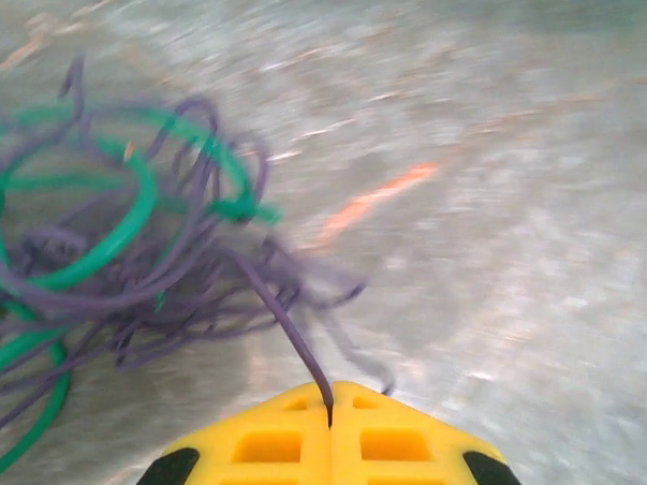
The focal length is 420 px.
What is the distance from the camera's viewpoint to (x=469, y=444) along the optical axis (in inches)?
2.57

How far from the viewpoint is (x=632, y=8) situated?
0.227 meters

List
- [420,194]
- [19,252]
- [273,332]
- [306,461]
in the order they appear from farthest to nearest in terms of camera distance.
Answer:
[420,194], [273,332], [19,252], [306,461]

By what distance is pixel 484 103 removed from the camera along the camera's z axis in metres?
0.181

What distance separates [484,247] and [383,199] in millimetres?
51

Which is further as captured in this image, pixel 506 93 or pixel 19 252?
pixel 506 93

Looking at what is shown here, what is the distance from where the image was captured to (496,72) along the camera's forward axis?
185 millimetres

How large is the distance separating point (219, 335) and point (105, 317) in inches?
1.29

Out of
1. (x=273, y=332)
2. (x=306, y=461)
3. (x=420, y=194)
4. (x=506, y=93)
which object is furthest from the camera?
(x=506, y=93)

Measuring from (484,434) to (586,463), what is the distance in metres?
0.063

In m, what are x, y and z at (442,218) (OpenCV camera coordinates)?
(0.047, -0.010, 0.167)

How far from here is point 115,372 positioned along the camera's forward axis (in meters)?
0.119

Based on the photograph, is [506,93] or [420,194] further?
[506,93]

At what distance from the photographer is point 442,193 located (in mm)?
168

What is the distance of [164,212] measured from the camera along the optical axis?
0.127 meters

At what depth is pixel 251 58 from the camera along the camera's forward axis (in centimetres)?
14.2

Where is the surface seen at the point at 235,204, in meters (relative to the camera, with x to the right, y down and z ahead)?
(-0.027, -0.012, 0.130)

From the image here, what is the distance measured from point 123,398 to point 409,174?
12.3 centimetres

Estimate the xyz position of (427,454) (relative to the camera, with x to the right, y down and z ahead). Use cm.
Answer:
(1.6, 3.3, 6.6)

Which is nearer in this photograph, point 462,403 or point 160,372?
point 160,372

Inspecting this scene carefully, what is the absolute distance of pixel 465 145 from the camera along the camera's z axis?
0.573 ft

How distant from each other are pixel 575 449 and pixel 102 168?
0.221 metres
